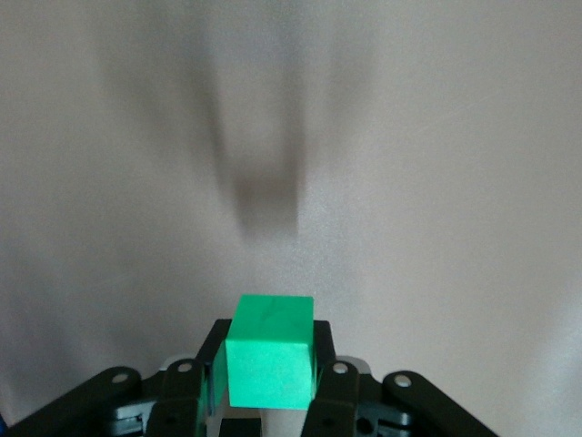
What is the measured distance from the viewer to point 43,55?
0.622ft

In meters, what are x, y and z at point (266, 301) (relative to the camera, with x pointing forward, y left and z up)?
(0.157, 0.012, -0.035)

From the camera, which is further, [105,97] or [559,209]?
[559,209]

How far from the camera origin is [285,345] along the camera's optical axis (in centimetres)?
13.3

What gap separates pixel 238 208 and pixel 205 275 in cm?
5.9

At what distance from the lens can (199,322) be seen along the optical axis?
271 millimetres

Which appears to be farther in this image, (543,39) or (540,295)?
(540,295)

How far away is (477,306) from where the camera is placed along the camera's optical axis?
261 millimetres

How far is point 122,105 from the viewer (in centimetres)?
20.3

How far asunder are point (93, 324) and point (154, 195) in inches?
4.94

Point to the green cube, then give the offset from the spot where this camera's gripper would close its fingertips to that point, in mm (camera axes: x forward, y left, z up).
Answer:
(270,350), offset (-30, -1, 13)

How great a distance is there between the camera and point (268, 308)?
15.2cm

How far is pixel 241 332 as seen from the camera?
0.451 ft

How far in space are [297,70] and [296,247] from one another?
11.2cm

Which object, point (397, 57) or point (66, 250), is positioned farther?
point (66, 250)

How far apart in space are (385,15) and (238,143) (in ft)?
0.35

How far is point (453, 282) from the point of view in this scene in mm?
253

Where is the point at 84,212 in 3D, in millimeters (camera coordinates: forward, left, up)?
(232, 139, 7)
